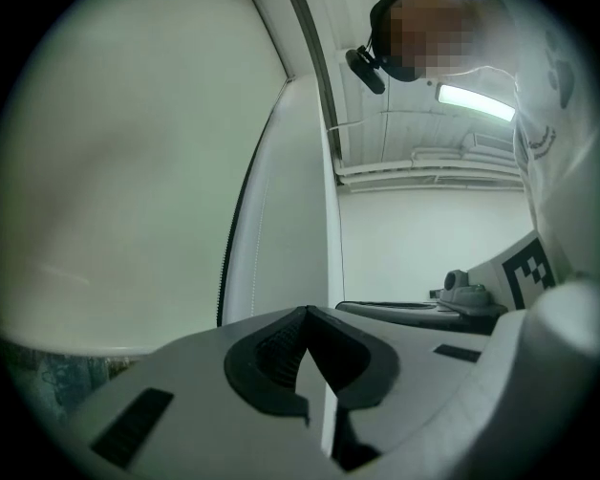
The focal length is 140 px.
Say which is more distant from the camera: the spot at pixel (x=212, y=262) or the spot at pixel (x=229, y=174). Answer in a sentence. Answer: The more distant is the spot at pixel (x=229, y=174).
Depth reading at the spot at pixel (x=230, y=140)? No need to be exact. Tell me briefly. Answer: Maybe 286mm.
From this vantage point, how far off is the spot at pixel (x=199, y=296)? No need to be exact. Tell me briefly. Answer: Estimated at 205mm.
